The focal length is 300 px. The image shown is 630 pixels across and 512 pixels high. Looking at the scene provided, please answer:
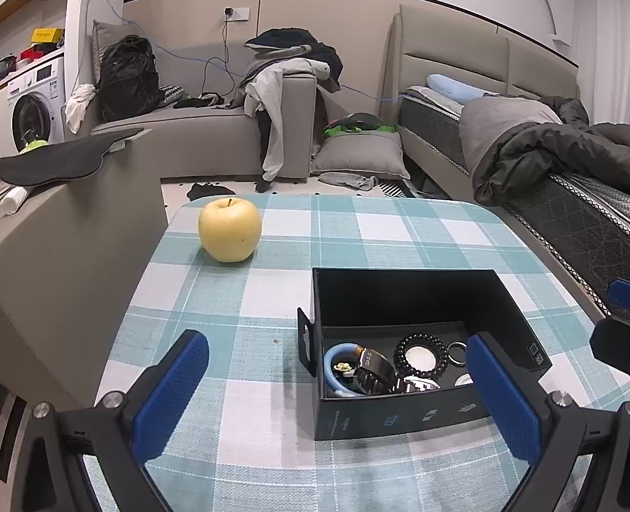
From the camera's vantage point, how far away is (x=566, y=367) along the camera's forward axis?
231mm

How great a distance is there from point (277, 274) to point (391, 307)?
13.8 cm

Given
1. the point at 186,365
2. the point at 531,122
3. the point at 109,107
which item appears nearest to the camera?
the point at 186,365

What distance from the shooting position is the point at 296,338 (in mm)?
271

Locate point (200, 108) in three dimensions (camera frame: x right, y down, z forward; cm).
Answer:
(-56.3, -70.1, 125.3)

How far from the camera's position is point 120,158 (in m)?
0.321

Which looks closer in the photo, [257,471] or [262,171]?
[257,471]

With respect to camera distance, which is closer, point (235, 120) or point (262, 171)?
point (235, 120)

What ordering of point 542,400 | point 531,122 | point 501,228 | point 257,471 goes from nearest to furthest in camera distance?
point 542,400 → point 257,471 → point 501,228 → point 531,122

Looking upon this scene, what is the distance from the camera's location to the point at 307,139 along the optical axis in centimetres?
129.6

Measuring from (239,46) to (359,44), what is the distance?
2.482 feet

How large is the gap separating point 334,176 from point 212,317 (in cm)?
124.4

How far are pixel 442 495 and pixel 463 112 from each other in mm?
1135

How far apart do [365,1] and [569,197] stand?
5.666 feet

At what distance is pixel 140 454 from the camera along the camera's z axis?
2.23 inches

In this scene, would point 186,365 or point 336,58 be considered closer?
point 186,365

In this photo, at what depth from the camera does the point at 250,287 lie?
32.3 cm

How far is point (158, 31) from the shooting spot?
1341 mm

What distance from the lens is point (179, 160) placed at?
1270 mm

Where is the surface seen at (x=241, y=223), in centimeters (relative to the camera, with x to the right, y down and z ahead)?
(-7.9, -3.5, 31.9)

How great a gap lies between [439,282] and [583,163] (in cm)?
62.6

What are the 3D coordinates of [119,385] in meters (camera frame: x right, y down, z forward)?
(-0.173, 0.113, 0.205)

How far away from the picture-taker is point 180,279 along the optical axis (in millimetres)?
324
